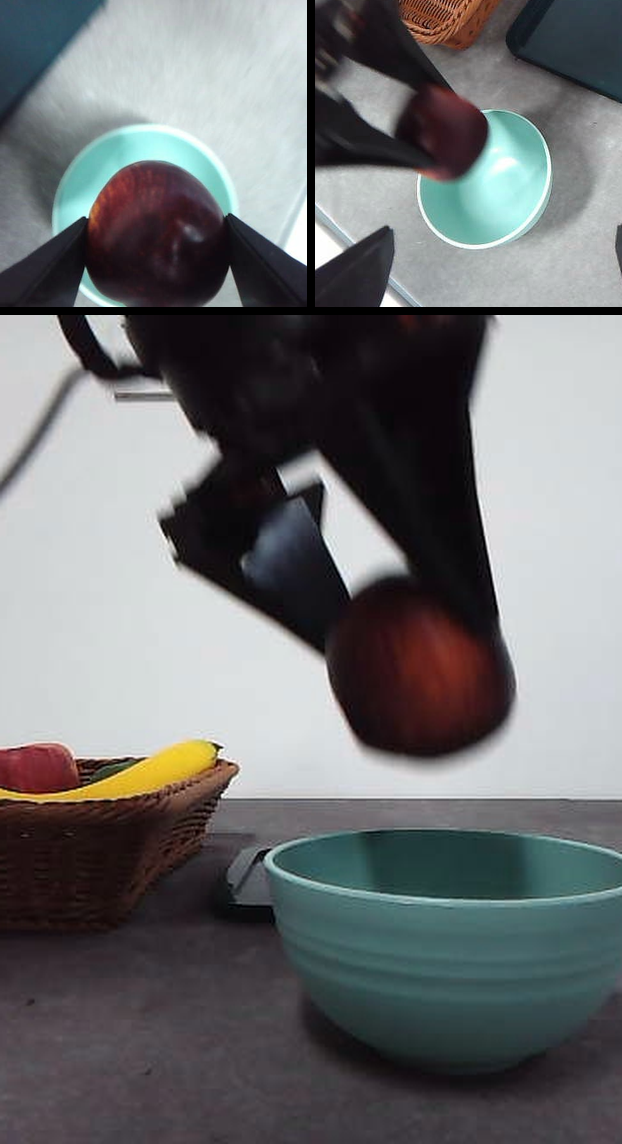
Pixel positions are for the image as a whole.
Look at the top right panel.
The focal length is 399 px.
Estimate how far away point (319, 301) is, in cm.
8.2
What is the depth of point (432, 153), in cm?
23.8
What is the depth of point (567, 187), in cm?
35.8
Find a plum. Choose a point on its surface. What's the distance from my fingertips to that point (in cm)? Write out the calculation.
Where the fingertips would meet: at (508, 237), depth: about 12.3 cm
Plum: at (446, 132), depth: about 23.9 cm
Ahead = object depth - fingertip depth = 23.9 - 12.3 = 11.6 cm
Right of the fingertips: about -3.6 cm
Down from the fingertips: about -3.5 cm
Straight-line distance = sqrt(ahead^2 + right^2 + down^2) = sqrt(11.6^2 + (-3.6)^2 + (-3.5)^2) = 12.6 cm
